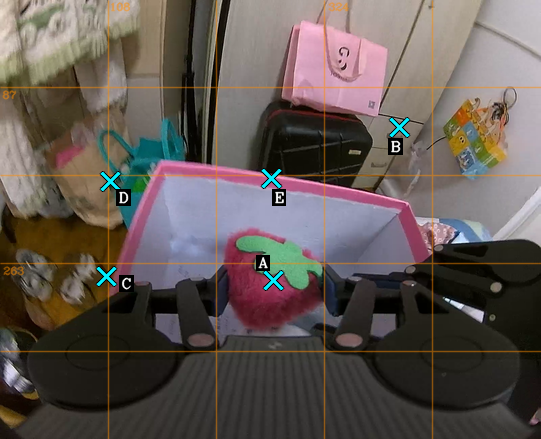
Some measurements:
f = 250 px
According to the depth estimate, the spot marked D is 67.5 cm from the camera.
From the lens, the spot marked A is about 12.6 cm away.
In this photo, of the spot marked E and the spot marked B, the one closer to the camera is the spot marked E.
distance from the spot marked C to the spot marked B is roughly 141.5 cm
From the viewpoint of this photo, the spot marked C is 77.6 cm away.
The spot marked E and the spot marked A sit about 7.9 cm from each other.
